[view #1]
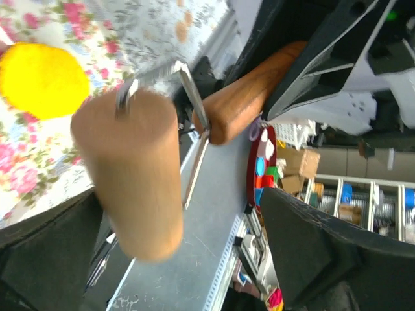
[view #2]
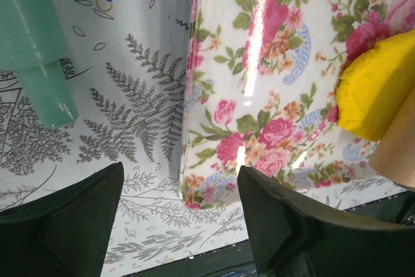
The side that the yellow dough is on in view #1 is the left.
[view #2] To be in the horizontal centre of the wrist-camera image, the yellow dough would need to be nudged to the left.
